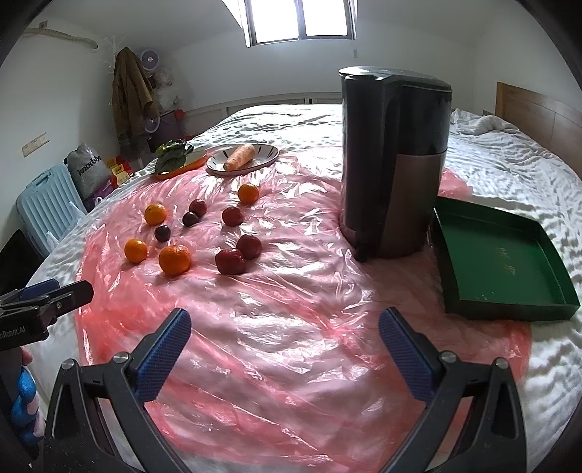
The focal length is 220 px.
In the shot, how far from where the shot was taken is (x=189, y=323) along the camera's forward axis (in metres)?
0.106

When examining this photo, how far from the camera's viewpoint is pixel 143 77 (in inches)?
45.49

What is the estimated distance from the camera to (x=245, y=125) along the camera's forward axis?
0.855 metres

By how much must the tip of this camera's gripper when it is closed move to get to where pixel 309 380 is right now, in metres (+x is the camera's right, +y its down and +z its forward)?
(0.017, 0.066, 0.017)

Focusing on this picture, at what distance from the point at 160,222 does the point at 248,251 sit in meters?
0.223

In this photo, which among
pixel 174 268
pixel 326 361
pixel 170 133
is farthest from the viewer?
pixel 170 133

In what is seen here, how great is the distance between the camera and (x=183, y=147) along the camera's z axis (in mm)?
568

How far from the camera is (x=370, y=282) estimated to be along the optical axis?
23.5cm

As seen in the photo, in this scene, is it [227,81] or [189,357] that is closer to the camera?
[189,357]

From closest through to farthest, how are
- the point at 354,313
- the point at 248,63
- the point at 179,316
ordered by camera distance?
the point at 179,316 < the point at 354,313 < the point at 248,63

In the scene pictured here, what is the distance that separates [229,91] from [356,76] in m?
2.142

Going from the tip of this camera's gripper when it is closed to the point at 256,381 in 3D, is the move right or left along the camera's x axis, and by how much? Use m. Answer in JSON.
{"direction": "left", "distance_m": 0.023}

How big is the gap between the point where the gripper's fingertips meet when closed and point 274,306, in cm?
8.7

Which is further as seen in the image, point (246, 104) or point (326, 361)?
point (246, 104)

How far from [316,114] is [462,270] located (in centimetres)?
101.7

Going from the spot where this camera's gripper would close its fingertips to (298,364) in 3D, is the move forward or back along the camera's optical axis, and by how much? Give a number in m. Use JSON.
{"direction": "forward", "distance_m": 0.030}

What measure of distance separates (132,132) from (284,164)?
1.760m

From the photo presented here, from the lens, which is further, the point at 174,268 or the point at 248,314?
the point at 174,268

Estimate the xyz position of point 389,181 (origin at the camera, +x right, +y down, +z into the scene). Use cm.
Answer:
(10.9, -6.5, 21.1)

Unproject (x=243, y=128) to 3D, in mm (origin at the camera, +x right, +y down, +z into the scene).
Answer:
(-165, -467, 810)

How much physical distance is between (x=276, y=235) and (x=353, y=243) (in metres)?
0.106

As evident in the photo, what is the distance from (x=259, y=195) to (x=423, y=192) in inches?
10.73

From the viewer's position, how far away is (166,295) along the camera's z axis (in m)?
0.229

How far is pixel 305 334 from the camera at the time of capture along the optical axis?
0.183 m

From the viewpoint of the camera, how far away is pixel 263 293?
0.225 metres

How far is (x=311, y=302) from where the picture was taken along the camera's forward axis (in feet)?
0.705

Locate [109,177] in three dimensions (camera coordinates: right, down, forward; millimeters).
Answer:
(-1342, -512, 1272)
